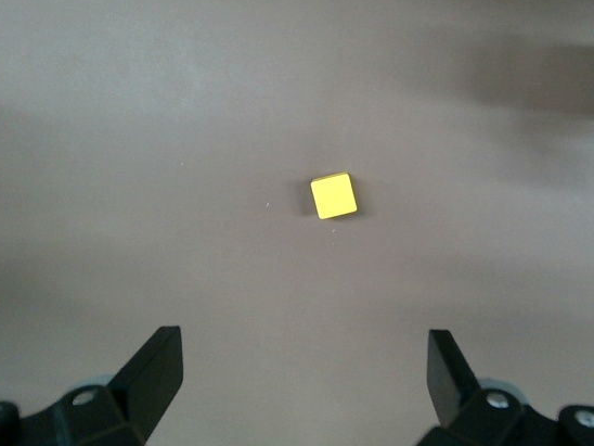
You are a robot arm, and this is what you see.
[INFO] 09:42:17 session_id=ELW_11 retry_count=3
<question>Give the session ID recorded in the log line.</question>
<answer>The session ID is ELW_11.</answer>
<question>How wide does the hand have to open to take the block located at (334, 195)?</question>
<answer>5.4 cm</answer>
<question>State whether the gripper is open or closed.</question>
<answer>The gripper is open.</answer>
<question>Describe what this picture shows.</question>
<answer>A small yellow block sits on a plain grey surface, with two black gripper fingers visible at the bottom corners.</answer>
